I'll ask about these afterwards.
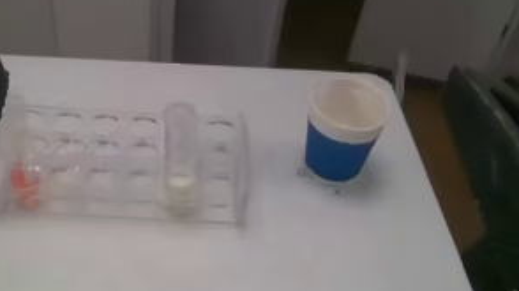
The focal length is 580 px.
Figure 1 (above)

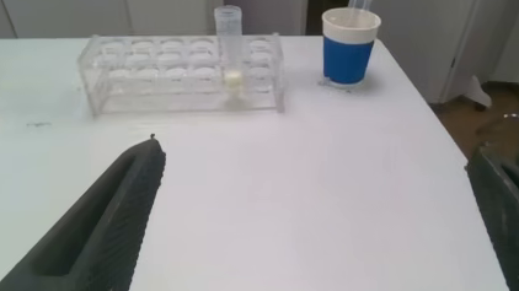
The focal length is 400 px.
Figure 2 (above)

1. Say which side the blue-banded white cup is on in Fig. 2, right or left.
right
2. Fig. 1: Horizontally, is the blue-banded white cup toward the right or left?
right
